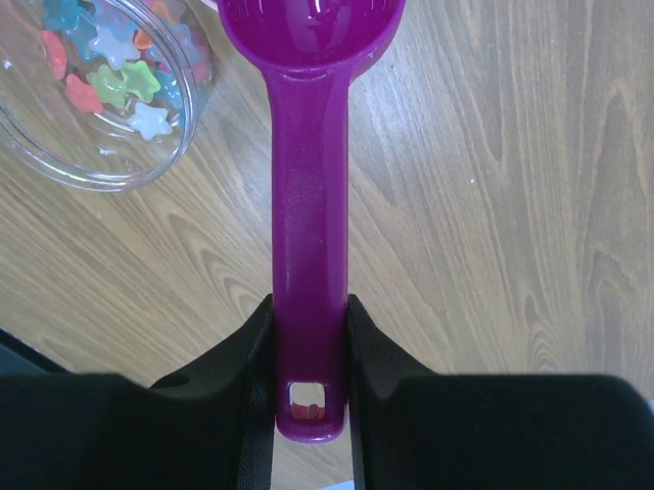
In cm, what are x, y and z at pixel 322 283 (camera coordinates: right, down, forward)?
(-0.2, 1.0, 11.7)

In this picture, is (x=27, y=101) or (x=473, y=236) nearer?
(x=27, y=101)

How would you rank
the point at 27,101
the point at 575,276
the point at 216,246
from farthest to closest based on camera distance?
1. the point at 575,276
2. the point at 216,246
3. the point at 27,101

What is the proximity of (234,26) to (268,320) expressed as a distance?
8.4 centimetres

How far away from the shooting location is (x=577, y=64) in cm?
22.2

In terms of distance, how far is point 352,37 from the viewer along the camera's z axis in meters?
0.114

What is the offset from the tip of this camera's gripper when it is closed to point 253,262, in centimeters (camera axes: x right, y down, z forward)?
(-5.0, -0.8, 14.7)

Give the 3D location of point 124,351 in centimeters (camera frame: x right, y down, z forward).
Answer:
(-18.1, 9.2, 34.9)

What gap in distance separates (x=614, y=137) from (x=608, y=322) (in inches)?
8.22

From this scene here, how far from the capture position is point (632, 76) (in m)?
0.229

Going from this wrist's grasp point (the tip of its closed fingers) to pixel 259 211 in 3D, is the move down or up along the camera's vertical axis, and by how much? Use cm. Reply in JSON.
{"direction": "up", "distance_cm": 4.3}

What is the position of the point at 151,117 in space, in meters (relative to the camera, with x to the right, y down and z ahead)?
(-0.096, -0.070, 0.215)

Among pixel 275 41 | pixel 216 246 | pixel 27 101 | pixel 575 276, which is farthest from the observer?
pixel 575 276

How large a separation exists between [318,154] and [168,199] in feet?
0.565

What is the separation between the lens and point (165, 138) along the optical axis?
230mm

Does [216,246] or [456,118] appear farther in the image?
[216,246]

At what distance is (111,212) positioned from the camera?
0.849 feet

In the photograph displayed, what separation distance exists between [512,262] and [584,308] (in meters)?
0.108

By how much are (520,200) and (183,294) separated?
0.259m

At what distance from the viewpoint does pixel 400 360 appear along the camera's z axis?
85mm

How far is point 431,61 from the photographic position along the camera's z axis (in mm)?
215

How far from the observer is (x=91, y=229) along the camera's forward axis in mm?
265

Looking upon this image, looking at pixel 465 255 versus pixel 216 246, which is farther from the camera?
pixel 465 255

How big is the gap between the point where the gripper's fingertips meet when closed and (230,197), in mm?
135

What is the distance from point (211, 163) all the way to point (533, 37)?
0.635 feet

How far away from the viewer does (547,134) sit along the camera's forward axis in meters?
0.249

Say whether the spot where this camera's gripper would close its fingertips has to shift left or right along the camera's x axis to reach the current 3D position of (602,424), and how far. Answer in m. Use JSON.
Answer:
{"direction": "right", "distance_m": 0.028}
